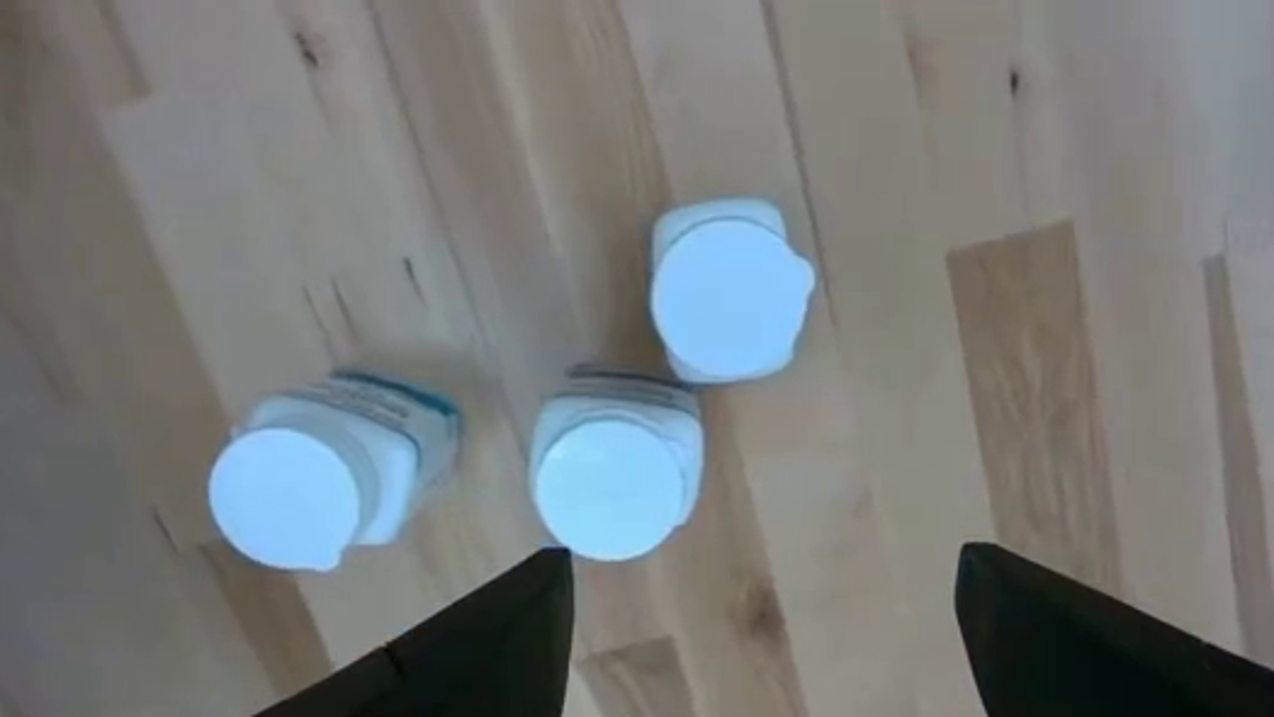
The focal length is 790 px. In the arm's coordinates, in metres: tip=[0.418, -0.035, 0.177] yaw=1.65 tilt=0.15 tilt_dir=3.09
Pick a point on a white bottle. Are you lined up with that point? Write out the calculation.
White bottle: pixel (336, 458)
Spot straight below the gripper: (713, 399)
Offset right in the picture ≈ -0.100 m
Offset up in the picture ≈ -0.002 m
Picture right, in the arm's axes = (cos(yaw), sin(yaw)) = (cos(1.65), sin(1.65)) = (-0.079, 0.997)
Picture up, in the arm's axes = (-sin(yaw), cos(yaw)) = (-0.997, -0.079)
Move = offset right · picture right + offset up · picture up = -0.100 · (-0.079, 0.997) + (-0.002) · (-0.997, -0.079) = (0.010, -0.100) m
New position = tip + move = (0.418, -0.035) + (0.010, -0.100) = (0.428, -0.135) m
Distance to move = √(0.010² + (-0.100)²) = 0.100 m
Lined up (within 0.02 m)? 0.100 ≥ 0.02, so no
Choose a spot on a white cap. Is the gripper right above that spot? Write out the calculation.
White cap: pixel (606, 475)
Spot straight below the gripper: (713, 399)
Offset right in the picture ≈ -0.031 m
Offset up in the picture ≈ -0.008 m
Picture right, in the arm's axes = (cos(yaw), sin(yaw)) = (cos(1.65), sin(1.65)) = (-0.079, 0.997)
Picture up, in the arm's axes = (-sin(yaw), cos(yaw)) = (-0.997, -0.079)
Move = offset right · picture right + offset up · picture up = -0.031 · (-0.079, 0.997) + (-0.008) · (-0.997, -0.079) = (0.010, -0.030) m
New position = tip + move = (0.418, -0.035) + (0.010, -0.030) = (0.428, -0.065) m
Distance to move = √(0.010² + (-0.030)²) = 0.032 m
Lined up (within 0.02 m)? 0.032 ≥ 0.02, so no
